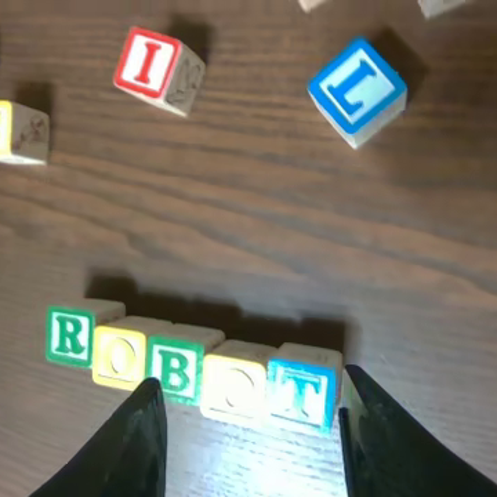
If the camera pans steadily, which direction, left or right, keeps the yellow-faced cube near [123, 336] in view the longest?
(A) left
(B) right
Answer:
A
From the camera's view, is it untrue that the block near [356, 89] is not to the right of the yellow-faced cube near [123, 336]?
(A) no
(B) yes
Answer:
B
If horizontal pixel positions are counted from the image's left edge, is the block near [356, 89]'s value smaller or larger than the gripper's?
(A) larger
(B) smaller
Answer:
A
If objects were handed over in order from the top of the image to the bottom, which of the yellow-faced cube near [123, 336] or the block near [356, 89] would be handed over first?
(A) the yellow-faced cube
(B) the block
Answer:
B
